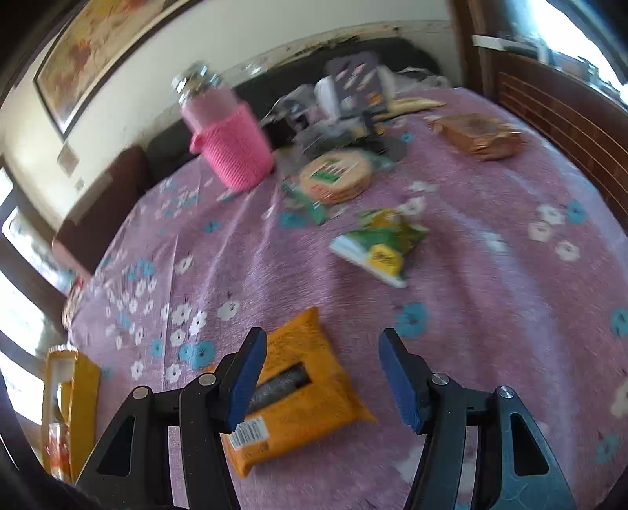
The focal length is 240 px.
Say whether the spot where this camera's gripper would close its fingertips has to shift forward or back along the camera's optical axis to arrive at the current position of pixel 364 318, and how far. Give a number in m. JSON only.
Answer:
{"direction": "forward", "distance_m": 0.020}

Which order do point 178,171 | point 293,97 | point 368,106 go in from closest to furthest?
1. point 368,106
2. point 293,97
3. point 178,171

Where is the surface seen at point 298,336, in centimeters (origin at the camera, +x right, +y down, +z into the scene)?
(-1.3, 3.9, 13.8)

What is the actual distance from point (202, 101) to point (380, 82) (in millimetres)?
199

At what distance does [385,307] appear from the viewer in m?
0.15

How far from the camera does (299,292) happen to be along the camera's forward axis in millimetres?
177

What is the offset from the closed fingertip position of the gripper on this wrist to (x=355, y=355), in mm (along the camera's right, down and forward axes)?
(20, 15, 9)

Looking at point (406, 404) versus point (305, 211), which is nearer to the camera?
point (406, 404)

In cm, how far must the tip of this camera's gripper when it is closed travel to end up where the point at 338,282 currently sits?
5.0

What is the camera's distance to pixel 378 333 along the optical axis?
141 mm

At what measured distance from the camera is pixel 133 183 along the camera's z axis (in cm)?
120.2

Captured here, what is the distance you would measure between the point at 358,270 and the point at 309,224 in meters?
0.07

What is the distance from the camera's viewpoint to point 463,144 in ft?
0.65

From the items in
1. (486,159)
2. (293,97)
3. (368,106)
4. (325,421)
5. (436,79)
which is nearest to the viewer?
(325,421)

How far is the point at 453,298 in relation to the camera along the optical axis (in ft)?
0.43

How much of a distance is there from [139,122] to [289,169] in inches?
71.24

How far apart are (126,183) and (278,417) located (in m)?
1.76

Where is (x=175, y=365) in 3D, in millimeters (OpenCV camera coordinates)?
(-130, 86, 176)

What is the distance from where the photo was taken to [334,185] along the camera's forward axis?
0.22 meters

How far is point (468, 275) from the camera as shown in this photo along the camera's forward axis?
135 mm

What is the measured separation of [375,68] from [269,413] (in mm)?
316

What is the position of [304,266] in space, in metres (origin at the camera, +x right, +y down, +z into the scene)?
(-0.012, -0.003, 0.188)

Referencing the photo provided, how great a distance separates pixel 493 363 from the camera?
0.331ft

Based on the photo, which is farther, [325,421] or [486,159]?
[486,159]

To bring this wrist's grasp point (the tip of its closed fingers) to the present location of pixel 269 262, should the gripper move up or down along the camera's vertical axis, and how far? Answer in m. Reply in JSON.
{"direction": "up", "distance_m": 0.043}

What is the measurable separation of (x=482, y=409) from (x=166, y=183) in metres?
0.70
